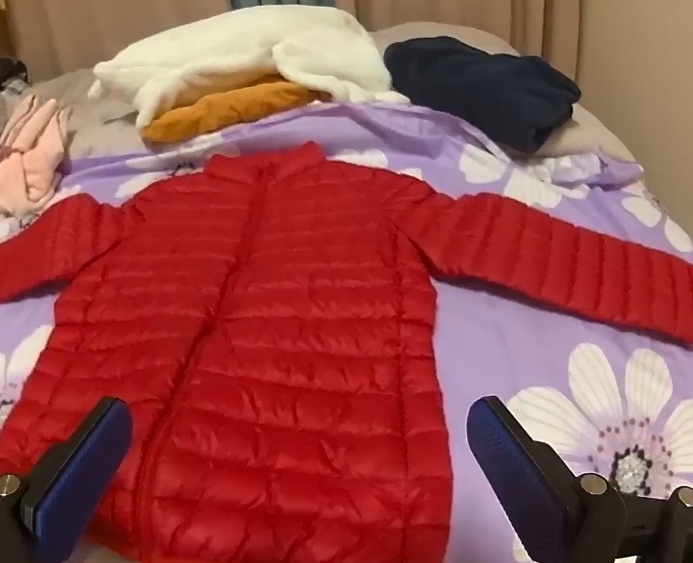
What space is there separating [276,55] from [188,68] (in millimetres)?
143

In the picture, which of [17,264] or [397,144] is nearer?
[17,264]

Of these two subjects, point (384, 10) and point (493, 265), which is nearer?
point (493, 265)

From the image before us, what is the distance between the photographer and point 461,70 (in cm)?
54.7

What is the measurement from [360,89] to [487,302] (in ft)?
1.246

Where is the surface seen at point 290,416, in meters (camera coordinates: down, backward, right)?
(0.096, -0.274, -0.038)

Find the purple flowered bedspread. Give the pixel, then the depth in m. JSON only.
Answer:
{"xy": [530, 351], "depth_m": 0.315}

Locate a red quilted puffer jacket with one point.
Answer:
(265,358)

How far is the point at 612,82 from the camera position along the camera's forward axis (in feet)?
2.859

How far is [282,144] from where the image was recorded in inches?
22.56

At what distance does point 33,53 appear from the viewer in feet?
3.248

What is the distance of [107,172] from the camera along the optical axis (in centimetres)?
60.1

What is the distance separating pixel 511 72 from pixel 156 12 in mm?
1147

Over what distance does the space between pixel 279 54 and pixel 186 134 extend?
19.8cm

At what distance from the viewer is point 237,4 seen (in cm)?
102.4

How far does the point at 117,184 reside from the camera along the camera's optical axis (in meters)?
0.581

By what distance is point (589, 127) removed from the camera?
0.547m

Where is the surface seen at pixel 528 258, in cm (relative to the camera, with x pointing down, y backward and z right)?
(-2.2, -37.8, 18.5)

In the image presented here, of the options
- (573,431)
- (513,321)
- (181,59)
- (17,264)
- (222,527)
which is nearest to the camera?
(222,527)
